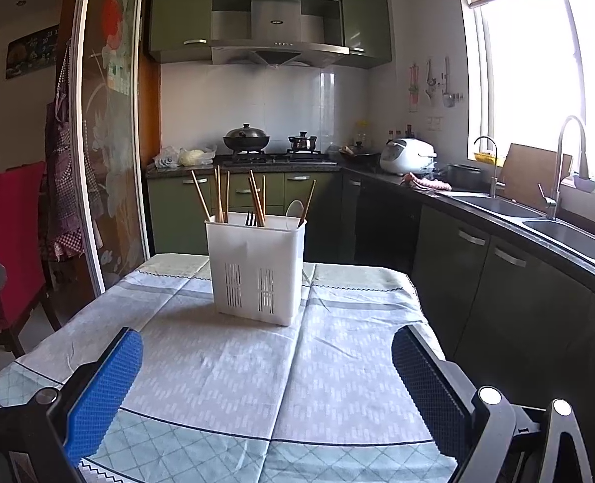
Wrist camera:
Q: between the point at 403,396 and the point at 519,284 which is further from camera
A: The point at 519,284.
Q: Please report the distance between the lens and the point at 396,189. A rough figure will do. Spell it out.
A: One hundred thirty-eight centimetres.
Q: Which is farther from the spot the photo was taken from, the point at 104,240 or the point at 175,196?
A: The point at 175,196.
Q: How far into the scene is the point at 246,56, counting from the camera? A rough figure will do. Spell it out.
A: One hundred ninety-one centimetres.
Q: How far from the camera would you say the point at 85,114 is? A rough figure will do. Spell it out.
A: Eighty-seven centimetres.
